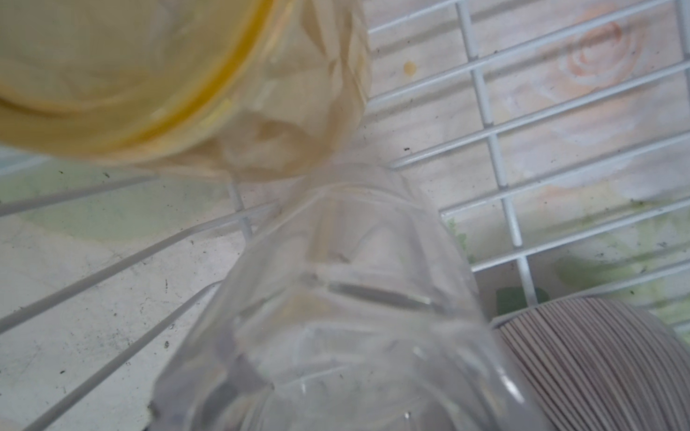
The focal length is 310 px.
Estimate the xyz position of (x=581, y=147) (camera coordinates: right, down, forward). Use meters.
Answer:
(0.114, -0.031, 0.149)

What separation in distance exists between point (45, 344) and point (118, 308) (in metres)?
0.047

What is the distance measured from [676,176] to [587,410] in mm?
120

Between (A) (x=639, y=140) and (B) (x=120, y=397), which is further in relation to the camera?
(B) (x=120, y=397)

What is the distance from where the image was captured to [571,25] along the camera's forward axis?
138 mm

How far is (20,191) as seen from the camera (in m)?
0.162

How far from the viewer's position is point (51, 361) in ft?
0.593

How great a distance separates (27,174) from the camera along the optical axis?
16.0 cm

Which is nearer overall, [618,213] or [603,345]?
[603,345]

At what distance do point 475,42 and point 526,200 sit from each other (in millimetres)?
75

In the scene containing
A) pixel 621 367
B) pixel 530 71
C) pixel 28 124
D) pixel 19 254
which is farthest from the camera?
pixel 19 254

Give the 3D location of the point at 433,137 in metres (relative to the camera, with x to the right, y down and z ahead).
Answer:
(0.043, -0.035, 0.150)

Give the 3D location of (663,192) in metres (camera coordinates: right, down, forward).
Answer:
(0.155, -0.011, 0.152)

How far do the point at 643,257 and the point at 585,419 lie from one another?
9.8 cm

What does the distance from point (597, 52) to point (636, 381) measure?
0.127 m

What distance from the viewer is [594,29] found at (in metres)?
0.138

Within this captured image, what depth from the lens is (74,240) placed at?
0.545 ft

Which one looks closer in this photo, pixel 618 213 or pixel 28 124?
pixel 28 124

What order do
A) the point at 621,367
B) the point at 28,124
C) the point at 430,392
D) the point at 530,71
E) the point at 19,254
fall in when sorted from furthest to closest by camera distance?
the point at 19,254 > the point at 530,71 > the point at 621,367 > the point at 430,392 > the point at 28,124

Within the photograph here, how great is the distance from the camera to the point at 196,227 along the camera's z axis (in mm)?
163

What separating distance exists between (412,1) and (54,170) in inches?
7.55

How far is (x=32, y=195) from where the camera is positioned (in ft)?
0.532

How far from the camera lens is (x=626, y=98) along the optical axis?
5.65 inches
